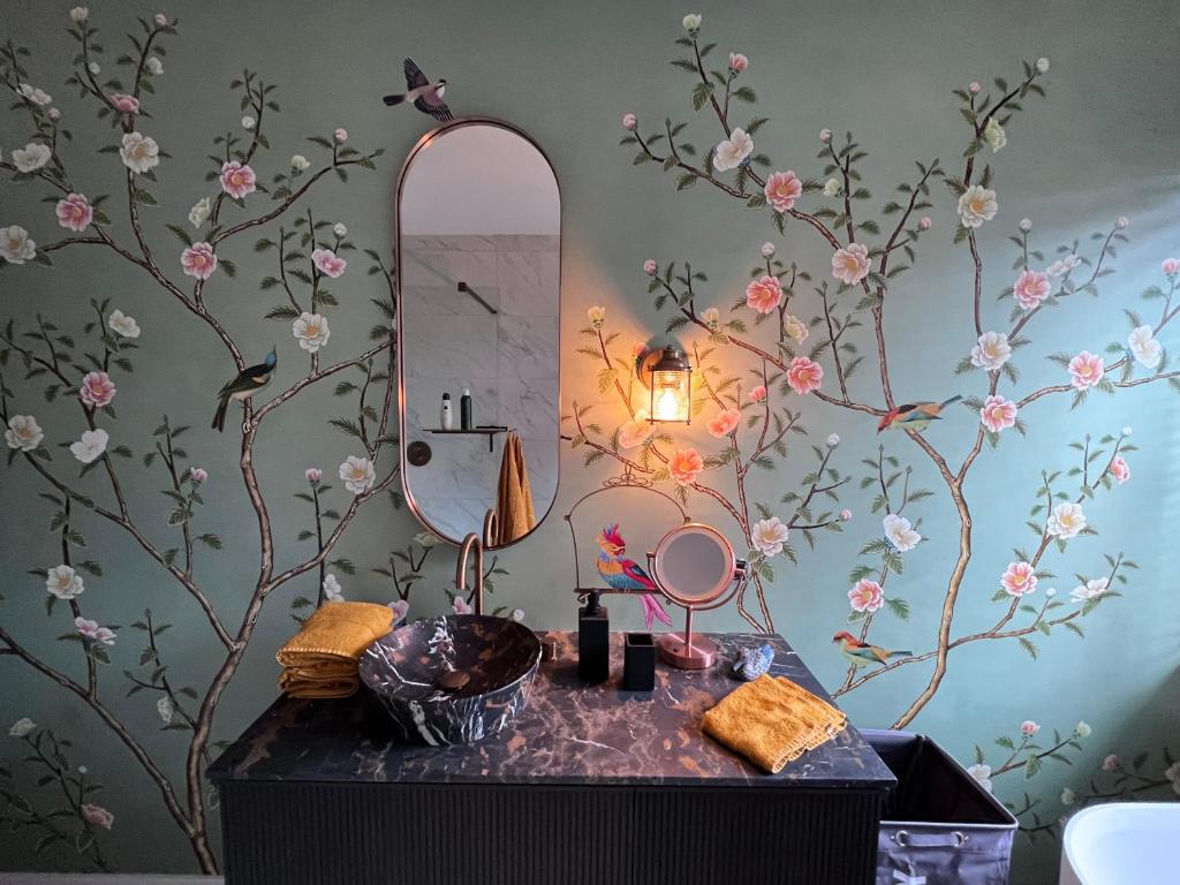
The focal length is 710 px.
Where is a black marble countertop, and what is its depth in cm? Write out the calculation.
Position in the image: (553, 735)
Edge pixels: (209, 769), (855, 731)
Apparent size = √((855 − 209)² + (769 − 731)²) = 647 px
True size ≈ 116.6 cm
Distance = focal length × true size ÷ apparent size = 710 × 116.6 ÷ 647 = 128.0 cm
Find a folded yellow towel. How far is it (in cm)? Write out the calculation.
Position in the image: (772, 721)
Edge pixels: (702, 721), (846, 723)
Apparent size = √((846 − 702)² + (723 − 721)²) = 144 px
True size ≈ 26.6 cm
Distance = focal length × true size ÷ apparent size = 710 × 26.6 ÷ 144 = 131.2 cm
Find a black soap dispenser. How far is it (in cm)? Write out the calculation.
Position in the image: (594, 641)
Edge pixels: (592, 590), (594, 682)
Apparent size = √((594 − 592)² + (682 − 590)²) = 92 px
True size ≈ 19.2 cm
Distance = focal length × true size ÷ apparent size = 710 × 19.2 ÷ 92 = 148.2 cm
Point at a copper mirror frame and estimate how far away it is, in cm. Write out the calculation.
Position in the image: (400, 314)
Edge pixels: (460, 541), (463, 119)
Apparent size = √((463 − 460)² + (541 − 119)²) = 422 px
True size ≈ 96.2 cm
Distance = focal length × true size ÷ apparent size = 710 × 96.2 ÷ 422 = 161.9 cm
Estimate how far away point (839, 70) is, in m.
1.61
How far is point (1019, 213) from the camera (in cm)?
164.2
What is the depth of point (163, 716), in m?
1.77
